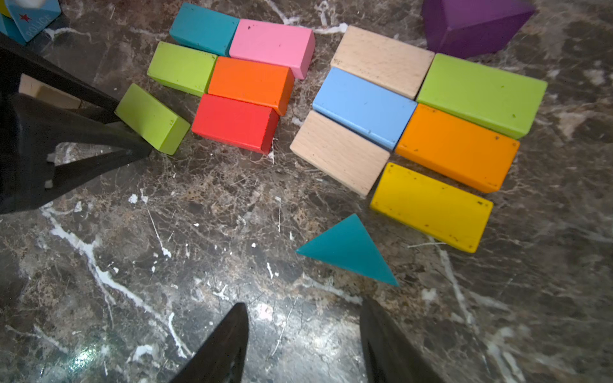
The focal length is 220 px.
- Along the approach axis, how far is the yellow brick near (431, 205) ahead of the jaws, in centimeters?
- Approx. 4.5 centimeters
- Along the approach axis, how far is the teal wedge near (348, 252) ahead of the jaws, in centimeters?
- Approx. 2.7 centimeters
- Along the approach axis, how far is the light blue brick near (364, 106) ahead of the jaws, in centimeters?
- Approx. 8.3 centimeters
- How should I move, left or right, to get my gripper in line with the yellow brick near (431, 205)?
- Right
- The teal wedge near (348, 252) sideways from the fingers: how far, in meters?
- Right by 0.022 meters
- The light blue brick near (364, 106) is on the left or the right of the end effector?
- Right
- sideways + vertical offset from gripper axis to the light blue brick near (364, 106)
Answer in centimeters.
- Right by 3.7 centimeters and up by 7.1 centimeters
